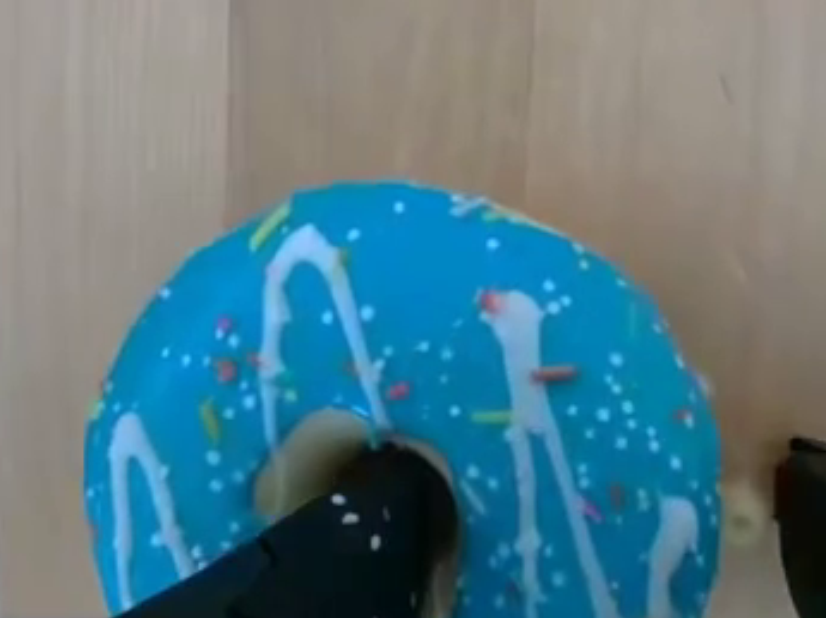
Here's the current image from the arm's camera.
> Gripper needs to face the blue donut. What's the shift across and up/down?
left: 2.5 cm / up: 2.8 cm
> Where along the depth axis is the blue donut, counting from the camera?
8.6 cm
